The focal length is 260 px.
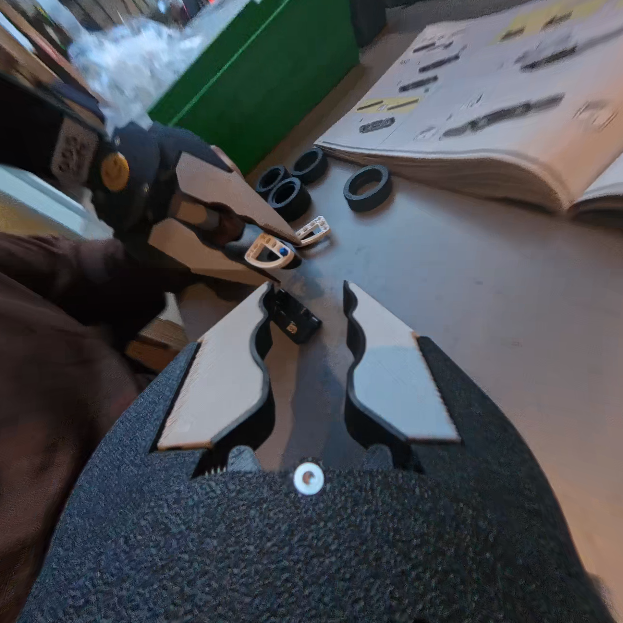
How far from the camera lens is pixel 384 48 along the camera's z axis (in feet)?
1.141

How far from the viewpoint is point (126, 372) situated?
0.289 metres

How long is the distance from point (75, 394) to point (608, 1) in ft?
1.681

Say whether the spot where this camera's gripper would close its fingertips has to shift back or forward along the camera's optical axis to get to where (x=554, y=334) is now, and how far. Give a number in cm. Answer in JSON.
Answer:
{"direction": "back", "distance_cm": 1.8}

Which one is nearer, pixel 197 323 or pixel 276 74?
pixel 197 323

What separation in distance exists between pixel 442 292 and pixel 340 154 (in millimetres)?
198

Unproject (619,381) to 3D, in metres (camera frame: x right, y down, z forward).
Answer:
(0.138, 0.031, 0.117)

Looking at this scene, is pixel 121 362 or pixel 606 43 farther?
pixel 121 362

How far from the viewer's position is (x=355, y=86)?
343 mm

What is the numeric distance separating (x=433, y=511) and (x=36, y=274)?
17.15 inches

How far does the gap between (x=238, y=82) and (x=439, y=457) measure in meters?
0.406

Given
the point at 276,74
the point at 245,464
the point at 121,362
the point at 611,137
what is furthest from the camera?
the point at 276,74

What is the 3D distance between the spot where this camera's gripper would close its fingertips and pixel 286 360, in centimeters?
7.9

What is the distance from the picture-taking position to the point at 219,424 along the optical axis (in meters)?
0.066

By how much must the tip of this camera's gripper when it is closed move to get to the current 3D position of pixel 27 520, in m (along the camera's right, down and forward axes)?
(-0.184, 0.150, 0.017)

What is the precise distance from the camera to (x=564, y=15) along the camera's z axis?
0.195 metres

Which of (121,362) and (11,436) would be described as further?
(121,362)

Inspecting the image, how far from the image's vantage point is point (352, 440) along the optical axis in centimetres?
15.9

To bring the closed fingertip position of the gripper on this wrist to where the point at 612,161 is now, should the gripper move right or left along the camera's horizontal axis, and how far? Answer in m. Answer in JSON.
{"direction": "right", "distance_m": 0.168}

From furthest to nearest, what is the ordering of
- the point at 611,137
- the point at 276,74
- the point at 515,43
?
the point at 276,74 → the point at 515,43 → the point at 611,137

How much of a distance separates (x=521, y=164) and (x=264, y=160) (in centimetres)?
32.6

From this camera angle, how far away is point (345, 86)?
1.168 feet

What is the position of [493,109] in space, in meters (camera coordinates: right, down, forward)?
(0.125, -0.139, 0.181)

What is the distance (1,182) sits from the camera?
3.276 meters

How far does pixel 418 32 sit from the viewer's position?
0.322 meters

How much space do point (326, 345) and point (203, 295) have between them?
0.587 ft

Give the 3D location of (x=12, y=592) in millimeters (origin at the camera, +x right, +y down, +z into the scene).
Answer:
(-175, 165, 153)
